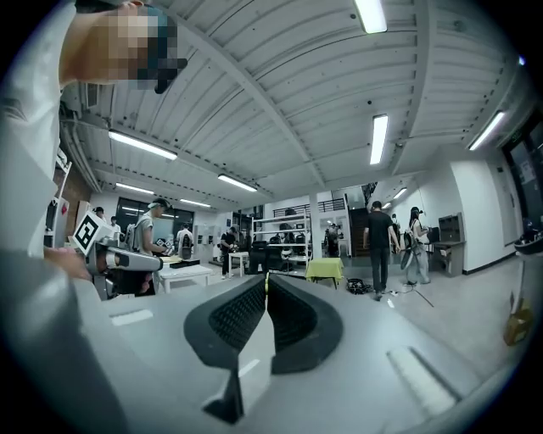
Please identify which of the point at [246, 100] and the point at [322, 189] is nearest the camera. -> the point at [246, 100]
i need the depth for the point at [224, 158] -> about 3.00 meters
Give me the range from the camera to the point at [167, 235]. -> about 5.47 meters
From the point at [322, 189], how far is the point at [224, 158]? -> about 3.39 meters
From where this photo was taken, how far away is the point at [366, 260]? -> about 3.88 meters
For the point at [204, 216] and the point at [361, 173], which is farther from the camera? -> the point at [204, 216]
